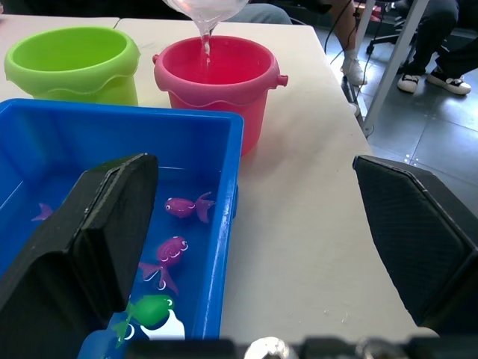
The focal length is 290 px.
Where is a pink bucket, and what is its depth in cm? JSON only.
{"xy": [216, 78], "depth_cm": 32.8}
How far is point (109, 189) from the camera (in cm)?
6.5
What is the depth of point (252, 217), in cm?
25.7
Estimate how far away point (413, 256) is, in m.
0.070
